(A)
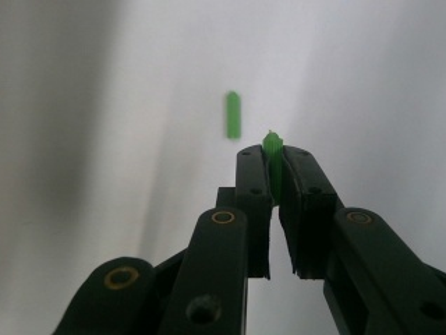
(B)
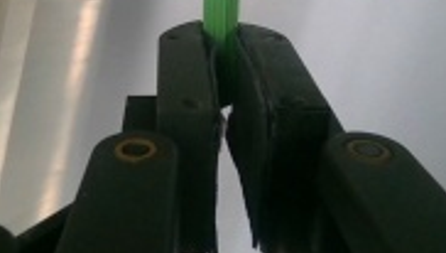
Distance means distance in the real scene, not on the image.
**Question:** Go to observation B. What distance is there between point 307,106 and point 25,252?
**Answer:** Approx. 45 mm.

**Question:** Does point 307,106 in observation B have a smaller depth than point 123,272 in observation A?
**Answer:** Nope.

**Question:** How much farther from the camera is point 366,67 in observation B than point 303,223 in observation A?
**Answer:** 212 mm.

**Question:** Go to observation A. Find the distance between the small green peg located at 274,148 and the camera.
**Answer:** Approx. 114 mm.

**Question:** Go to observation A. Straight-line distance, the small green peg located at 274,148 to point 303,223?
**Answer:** Approx. 42 mm.

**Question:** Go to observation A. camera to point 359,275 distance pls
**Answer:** Approx. 60 mm.

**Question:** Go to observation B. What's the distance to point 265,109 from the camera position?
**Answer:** Approx. 85 mm.

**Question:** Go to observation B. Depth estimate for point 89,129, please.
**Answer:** Approx. 321 mm.

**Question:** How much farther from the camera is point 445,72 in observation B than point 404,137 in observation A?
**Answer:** 123 mm.

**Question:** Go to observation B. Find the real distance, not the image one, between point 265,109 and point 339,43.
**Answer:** Approx. 216 mm.

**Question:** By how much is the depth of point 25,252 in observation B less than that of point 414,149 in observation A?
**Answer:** 101 mm.

